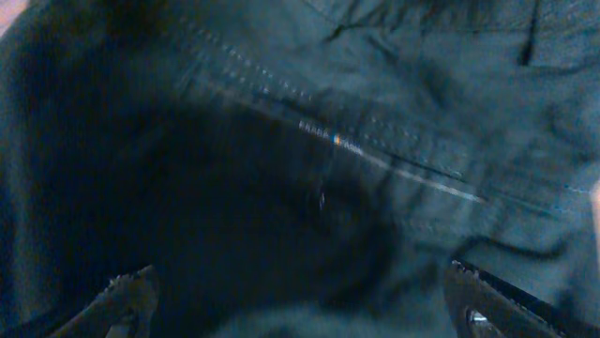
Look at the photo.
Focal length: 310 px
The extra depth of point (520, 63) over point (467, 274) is 79 millimetres.
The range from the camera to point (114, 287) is 75 millimetres.
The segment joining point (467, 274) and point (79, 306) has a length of 96 millimetres.
